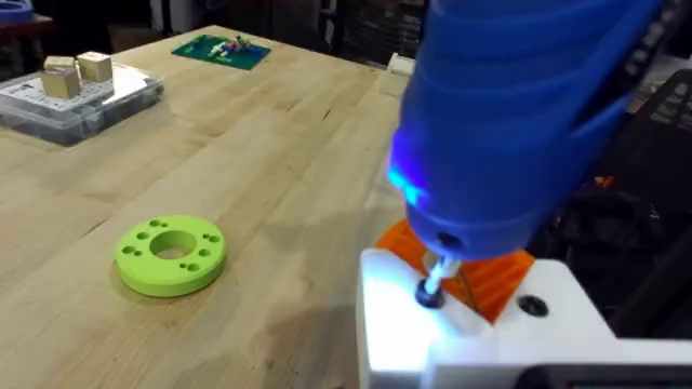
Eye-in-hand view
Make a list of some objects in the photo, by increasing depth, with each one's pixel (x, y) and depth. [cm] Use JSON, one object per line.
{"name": "blue power screwdriver", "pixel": [507, 107], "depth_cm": 7.4}
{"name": "lime green plastic disc", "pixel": [163, 256], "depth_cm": 35.4}
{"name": "clear plastic box", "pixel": [24, 105], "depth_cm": 46.8}
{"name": "wooden cube", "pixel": [57, 82], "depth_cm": 48.2}
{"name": "wooden cube", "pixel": [52, 63], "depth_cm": 50.0}
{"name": "wooden cube", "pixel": [94, 66], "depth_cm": 53.7}
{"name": "green board", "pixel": [200, 48], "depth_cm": 83.5}

